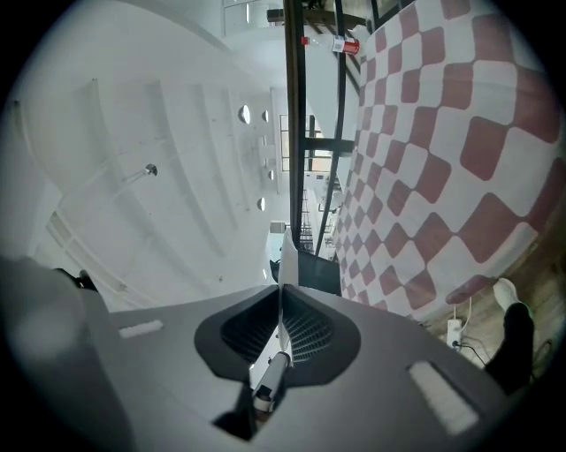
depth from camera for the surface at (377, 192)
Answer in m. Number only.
0.39
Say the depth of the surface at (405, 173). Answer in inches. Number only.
10
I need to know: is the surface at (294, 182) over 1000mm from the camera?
No
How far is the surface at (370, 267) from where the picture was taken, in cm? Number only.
42
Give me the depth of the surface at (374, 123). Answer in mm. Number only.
346
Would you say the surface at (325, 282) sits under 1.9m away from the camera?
Yes
